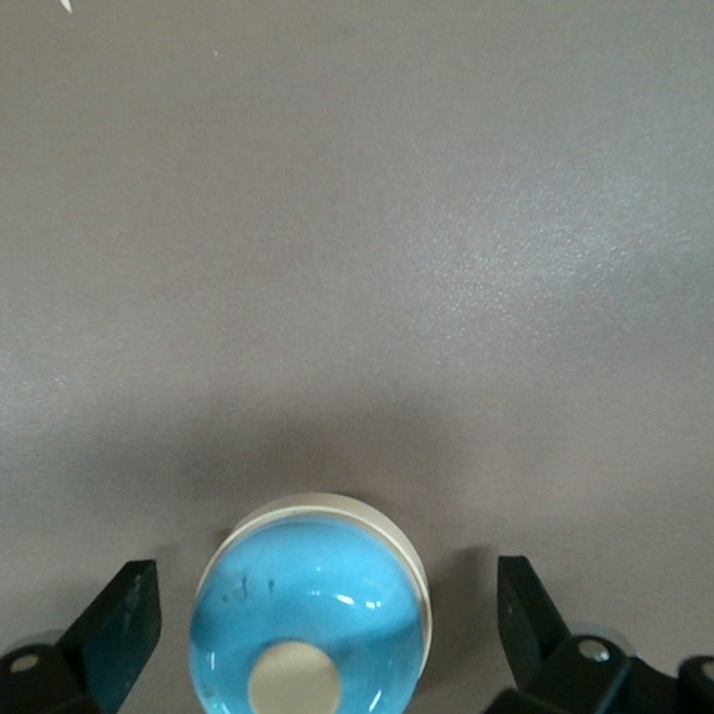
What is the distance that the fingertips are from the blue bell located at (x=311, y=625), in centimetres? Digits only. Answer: 3.6
